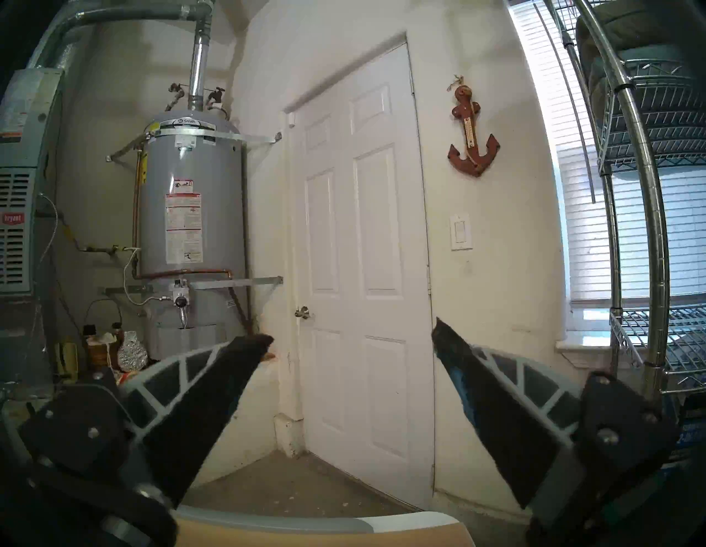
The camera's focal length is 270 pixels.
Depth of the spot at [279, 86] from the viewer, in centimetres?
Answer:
About 158.0 cm
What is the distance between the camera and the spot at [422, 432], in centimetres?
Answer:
About 99.2 cm
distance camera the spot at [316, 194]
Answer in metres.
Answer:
About 1.406 m
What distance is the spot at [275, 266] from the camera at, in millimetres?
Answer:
About 1609 mm
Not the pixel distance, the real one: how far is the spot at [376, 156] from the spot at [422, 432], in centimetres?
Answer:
About 114.9 cm
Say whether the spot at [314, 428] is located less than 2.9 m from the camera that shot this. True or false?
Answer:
True
